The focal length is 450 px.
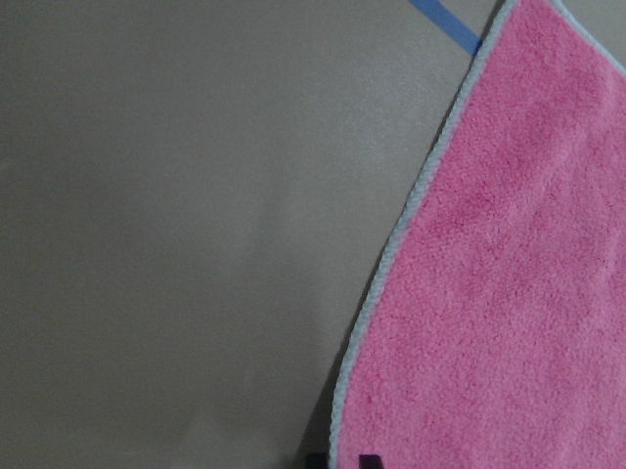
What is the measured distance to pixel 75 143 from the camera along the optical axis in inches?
5.47

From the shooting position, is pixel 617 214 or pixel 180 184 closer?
pixel 180 184

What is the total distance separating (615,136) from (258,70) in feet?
0.628

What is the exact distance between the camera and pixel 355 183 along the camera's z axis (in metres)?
0.177

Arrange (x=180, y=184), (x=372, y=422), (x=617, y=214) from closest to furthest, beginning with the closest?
(x=180, y=184) → (x=372, y=422) → (x=617, y=214)

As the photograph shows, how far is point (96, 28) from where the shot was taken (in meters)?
0.142

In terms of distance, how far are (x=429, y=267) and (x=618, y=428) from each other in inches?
5.62

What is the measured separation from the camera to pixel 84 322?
0.138 meters

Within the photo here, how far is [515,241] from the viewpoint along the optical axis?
0.673ft

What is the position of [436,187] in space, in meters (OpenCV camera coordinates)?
(0.052, -0.021, 0.191)

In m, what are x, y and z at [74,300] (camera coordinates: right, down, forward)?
(-0.072, 0.019, 0.137)

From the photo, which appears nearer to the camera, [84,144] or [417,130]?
[84,144]

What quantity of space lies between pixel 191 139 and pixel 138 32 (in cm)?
3.7

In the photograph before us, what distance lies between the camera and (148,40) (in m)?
0.149

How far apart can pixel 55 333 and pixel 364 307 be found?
0.343 feet

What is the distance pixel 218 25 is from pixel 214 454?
0.147m

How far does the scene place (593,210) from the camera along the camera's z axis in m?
0.226

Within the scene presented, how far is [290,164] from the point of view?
16.7 centimetres

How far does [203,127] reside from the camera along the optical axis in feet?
0.508

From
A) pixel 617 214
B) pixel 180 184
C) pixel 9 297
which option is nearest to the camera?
pixel 9 297

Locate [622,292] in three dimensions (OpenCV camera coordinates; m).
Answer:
(0.160, 0.029, 0.233)

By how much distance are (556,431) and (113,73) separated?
0.237 m
